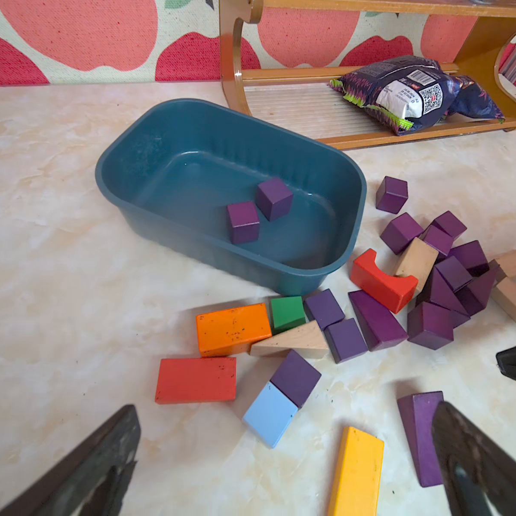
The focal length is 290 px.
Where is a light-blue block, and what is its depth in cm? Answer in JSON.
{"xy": [271, 413], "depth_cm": 20.8}
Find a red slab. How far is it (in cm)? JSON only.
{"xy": [194, 380], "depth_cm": 22.5}
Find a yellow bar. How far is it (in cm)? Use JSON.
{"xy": [363, 477], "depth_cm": 20.9}
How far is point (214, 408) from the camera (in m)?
0.230
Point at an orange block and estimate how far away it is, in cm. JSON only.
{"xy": [231, 328], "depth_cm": 23.6}
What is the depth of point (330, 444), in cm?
22.9
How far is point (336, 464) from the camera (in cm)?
22.3
